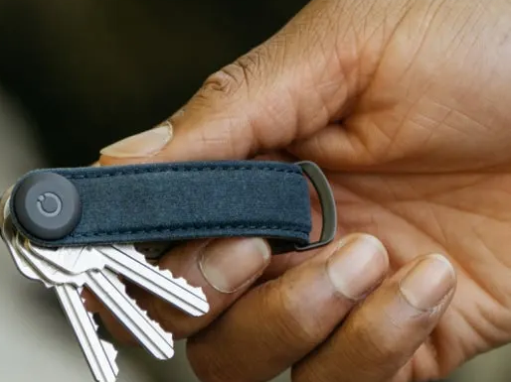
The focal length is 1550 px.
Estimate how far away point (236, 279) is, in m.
0.491
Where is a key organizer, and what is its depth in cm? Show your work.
Pixel: (149, 215)
Edges: (15, 264), (330, 191)
Size in pixels = sqrt((330 - 15)^2 + (264 - 191)^2) = 323 px
True size: about 9.3 cm
Distance from the camera = focal length * true size / size in pixels = 1550 * 9.3 / 323 = 44.6 cm
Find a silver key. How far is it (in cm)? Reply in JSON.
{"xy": [105, 289], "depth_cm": 44.9}
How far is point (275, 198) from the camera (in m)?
0.466
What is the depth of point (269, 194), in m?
0.465
